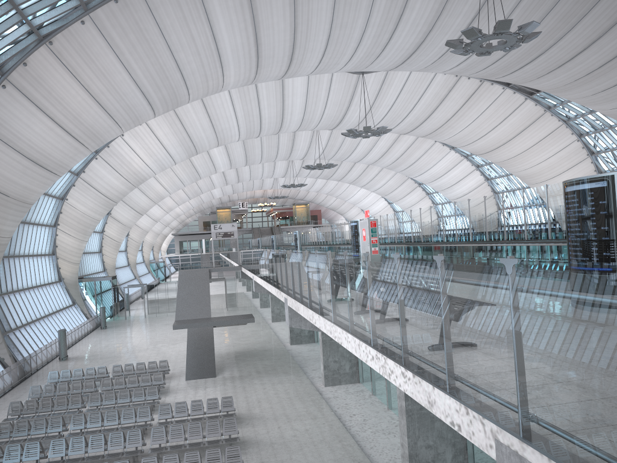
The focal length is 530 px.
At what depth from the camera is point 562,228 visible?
12.2 meters

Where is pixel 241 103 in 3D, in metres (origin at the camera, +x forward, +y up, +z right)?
(42.90, 10.28, -5.35)

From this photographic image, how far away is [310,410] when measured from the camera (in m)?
19.6

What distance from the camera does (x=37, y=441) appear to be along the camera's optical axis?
51.3 ft

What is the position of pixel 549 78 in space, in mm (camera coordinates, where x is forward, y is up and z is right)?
(34869, 10007, 15708)

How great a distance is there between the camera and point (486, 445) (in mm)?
3558

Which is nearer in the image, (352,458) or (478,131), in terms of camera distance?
(352,458)

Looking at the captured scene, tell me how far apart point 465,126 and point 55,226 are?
36.6 meters

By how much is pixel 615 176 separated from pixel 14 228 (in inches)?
1156

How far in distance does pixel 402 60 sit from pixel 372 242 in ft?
62.8

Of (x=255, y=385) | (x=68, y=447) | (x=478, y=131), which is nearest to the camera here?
(x=68, y=447)

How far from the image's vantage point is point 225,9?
80.7ft

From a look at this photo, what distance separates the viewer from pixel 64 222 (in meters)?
42.7

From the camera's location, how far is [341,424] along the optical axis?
1796 centimetres

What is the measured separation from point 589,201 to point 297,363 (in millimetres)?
22157

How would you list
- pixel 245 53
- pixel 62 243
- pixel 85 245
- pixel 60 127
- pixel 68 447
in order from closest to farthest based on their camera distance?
pixel 68 447 → pixel 60 127 → pixel 245 53 → pixel 62 243 → pixel 85 245

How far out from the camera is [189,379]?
2532 cm

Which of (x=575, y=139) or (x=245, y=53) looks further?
(x=575, y=139)

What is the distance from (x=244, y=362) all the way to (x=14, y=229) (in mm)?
14337

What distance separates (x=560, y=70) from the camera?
110 feet

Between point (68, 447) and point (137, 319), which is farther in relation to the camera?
point (137, 319)

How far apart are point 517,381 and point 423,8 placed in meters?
27.8

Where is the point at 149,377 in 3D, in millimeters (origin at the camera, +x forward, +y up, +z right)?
(23456, -6388, -6996)
